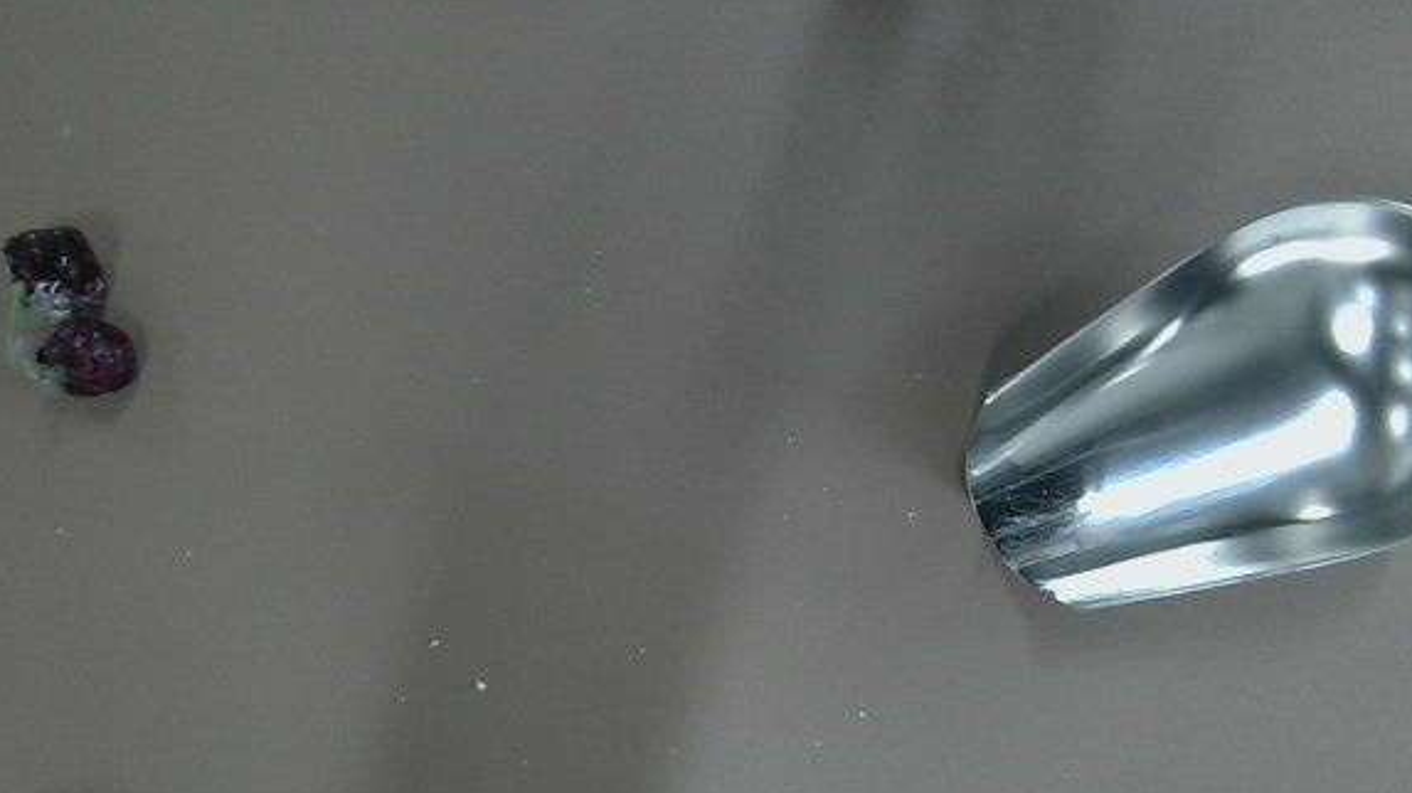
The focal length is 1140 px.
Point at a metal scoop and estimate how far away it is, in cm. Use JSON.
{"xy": [1309, 392], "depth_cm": 31.9}
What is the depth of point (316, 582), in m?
0.35
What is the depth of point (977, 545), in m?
0.35
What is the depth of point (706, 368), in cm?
34.8
